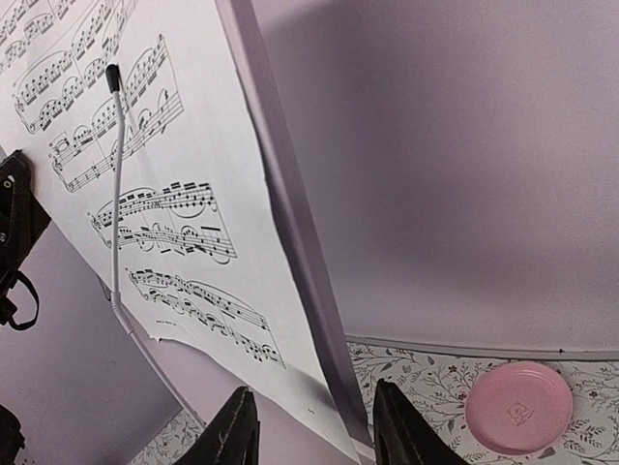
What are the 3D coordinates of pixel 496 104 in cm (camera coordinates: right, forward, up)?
(27.3, 40.8, 18.5)

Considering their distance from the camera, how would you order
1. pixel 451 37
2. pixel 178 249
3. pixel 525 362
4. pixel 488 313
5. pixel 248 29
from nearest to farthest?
pixel 248 29 → pixel 178 249 → pixel 451 37 → pixel 525 362 → pixel 488 313

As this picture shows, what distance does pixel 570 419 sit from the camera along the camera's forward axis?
37.0 cm

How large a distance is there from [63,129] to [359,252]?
60.6 cm

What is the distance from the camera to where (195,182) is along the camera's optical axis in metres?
0.098

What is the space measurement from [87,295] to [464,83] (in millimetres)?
890

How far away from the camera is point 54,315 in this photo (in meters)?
0.590

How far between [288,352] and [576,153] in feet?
1.645

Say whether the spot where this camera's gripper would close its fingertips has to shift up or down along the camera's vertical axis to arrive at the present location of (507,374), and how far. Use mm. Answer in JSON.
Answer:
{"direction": "down", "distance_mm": 219}

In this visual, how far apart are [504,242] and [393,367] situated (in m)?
0.363

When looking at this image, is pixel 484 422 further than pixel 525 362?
No

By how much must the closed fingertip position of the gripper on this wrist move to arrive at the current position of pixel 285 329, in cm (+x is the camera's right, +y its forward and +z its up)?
(-0.9, 0.0, 2.3)

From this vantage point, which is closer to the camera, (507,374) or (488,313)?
(507,374)

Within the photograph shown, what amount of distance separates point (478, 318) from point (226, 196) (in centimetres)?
65.1

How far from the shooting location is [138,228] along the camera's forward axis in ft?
0.501

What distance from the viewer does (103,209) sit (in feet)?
0.526

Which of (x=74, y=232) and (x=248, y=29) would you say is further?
(x=74, y=232)

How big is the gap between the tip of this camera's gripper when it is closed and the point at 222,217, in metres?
0.062

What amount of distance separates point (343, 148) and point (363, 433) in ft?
1.777

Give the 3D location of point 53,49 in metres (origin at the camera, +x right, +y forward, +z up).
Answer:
(-0.136, 0.119, 0.095)

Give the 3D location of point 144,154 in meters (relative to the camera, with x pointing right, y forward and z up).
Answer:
(-0.066, 0.117, 0.030)

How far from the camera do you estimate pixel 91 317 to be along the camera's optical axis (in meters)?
0.664

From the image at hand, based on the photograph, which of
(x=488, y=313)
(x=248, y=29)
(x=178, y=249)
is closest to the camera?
(x=248, y=29)

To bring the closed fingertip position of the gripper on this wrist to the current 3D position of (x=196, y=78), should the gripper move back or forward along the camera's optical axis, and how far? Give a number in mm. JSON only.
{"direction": "back", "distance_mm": 17}

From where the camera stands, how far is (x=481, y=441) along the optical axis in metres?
0.426

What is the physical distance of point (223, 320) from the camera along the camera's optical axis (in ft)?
0.415

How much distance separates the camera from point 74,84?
0.123m
